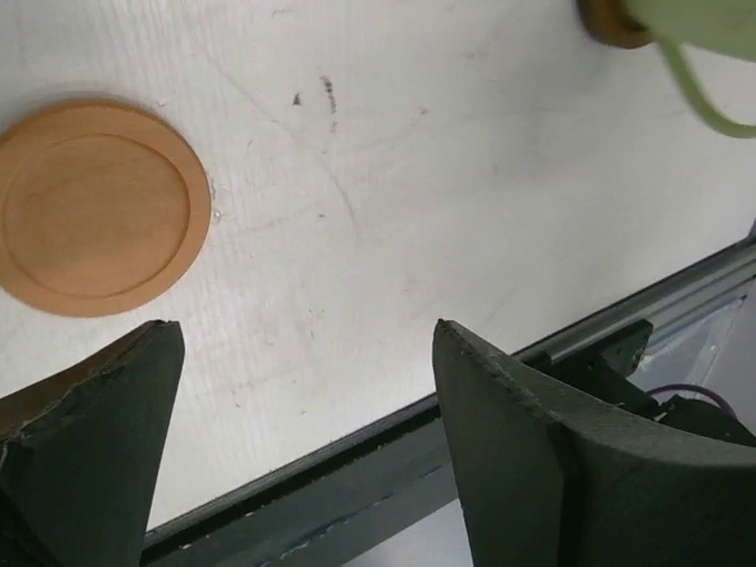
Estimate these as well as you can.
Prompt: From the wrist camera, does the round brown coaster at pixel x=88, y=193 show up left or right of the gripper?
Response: left

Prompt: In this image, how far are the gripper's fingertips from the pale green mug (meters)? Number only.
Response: 0.242

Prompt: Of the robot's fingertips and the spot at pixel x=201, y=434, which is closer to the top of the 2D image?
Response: the robot's fingertips

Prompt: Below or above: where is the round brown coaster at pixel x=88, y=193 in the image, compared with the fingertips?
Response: above

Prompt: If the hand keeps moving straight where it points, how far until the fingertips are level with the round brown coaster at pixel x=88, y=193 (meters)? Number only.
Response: 0.074

